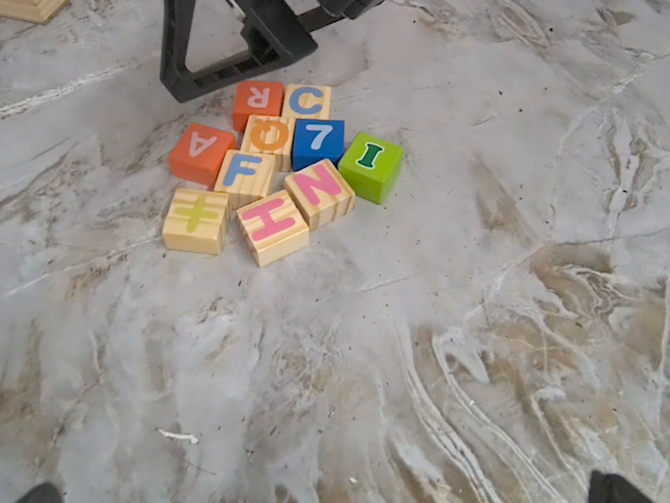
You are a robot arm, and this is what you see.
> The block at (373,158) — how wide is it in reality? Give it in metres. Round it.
That'd be about 0.03 metres.
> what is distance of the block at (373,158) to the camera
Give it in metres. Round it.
Approximately 0.30 metres.
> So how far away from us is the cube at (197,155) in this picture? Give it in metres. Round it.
Around 0.30 metres.
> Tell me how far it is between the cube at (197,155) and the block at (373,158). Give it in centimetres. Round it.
10 centimetres or so.
